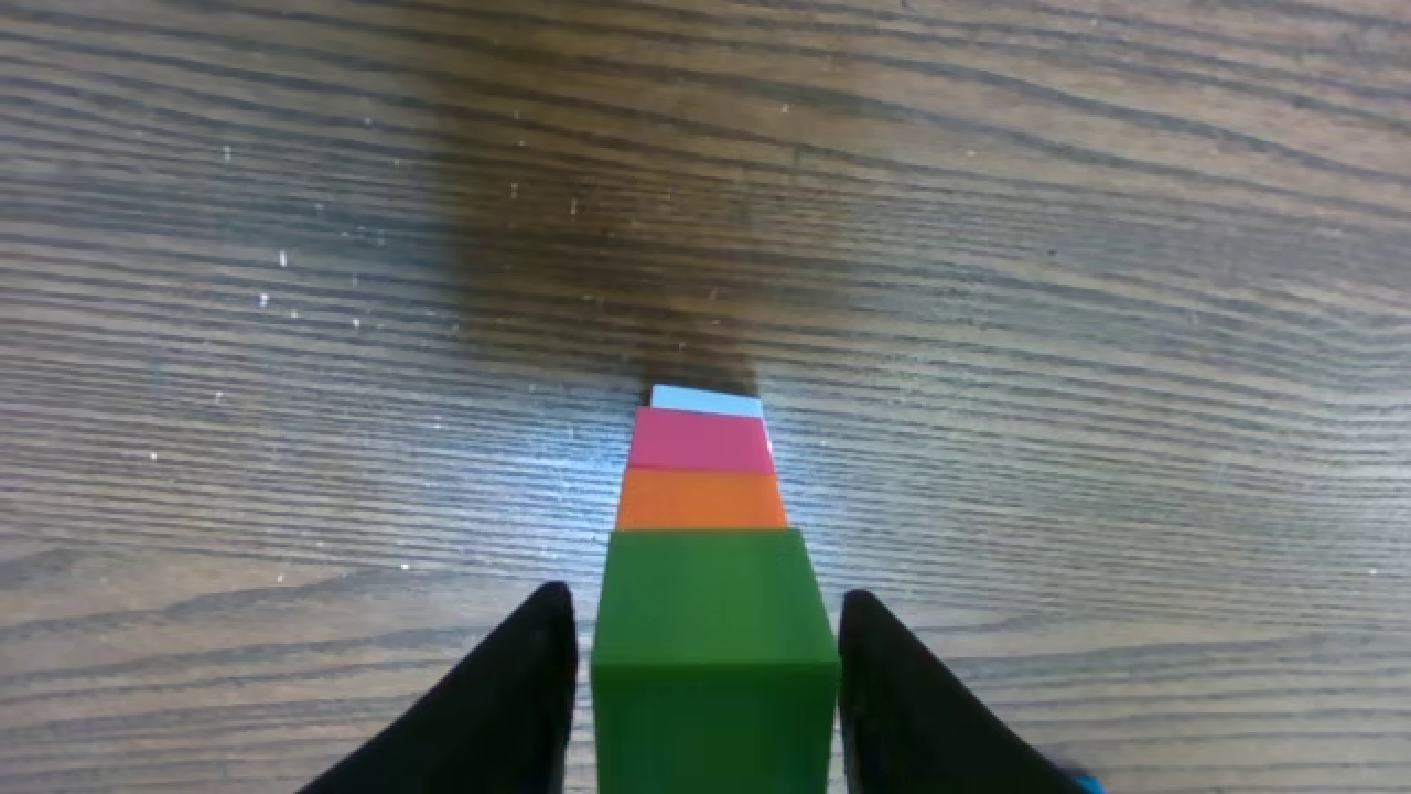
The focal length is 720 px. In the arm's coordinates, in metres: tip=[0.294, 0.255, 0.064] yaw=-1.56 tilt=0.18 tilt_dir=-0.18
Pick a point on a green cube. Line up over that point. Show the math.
Green cube: pixel (713, 647)
Going straight down, the gripper lands at: (704, 626)
Error right in the image ≈ 0.000 m
Error up in the image ≈ 0.010 m, ignoring height (the point only appears below the landing spot because of the viewpoint)
Image right, in the arm's axes = (cos(yaw), sin(yaw)) = (cos(-1.56), sin(-1.56)) = (0.011, -1.000)
Image up, in the arm's axes = (-sin(yaw), cos(yaw)) = (1.000, 0.011)
Move = error right × image right + error up × image up = 0.000 × (0.011, -1.000) + 0.010 × (1.000, 0.011) = (0.010, 0.000) m
Target = tip + move = (0.294, 0.255) + (0.010, 0.000) = (0.304, 0.255) m
Length of the move = √(0.010² + 0.000²) = 0.010 m
Lined up already (within 0.02 m)? 0.010 < 0.02, so yes
